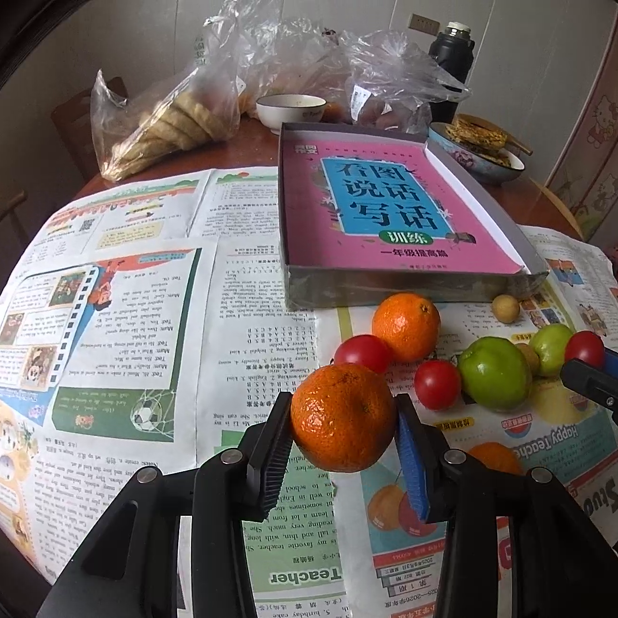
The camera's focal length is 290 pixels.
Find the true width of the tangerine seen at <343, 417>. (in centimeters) about 3.8 cm
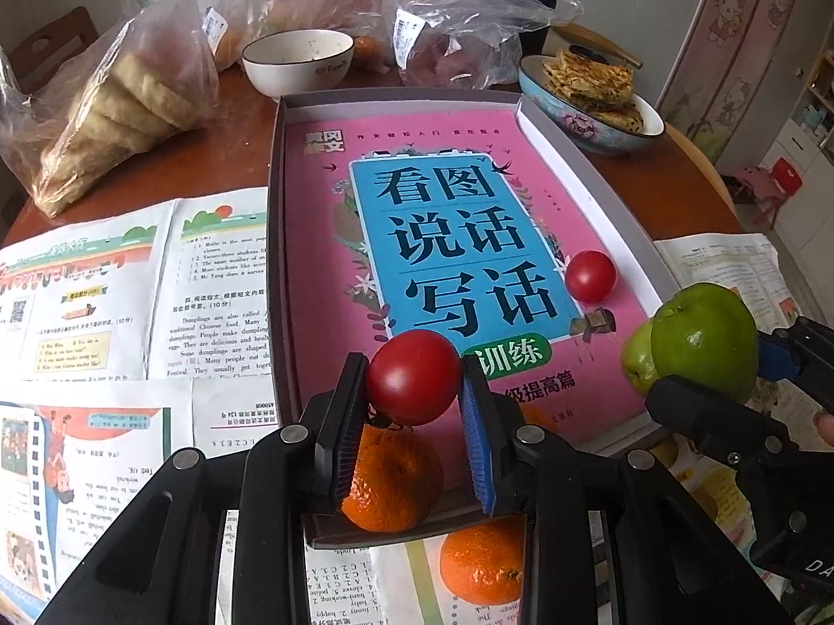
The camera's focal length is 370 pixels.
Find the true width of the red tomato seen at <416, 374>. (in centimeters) about 2.7 cm
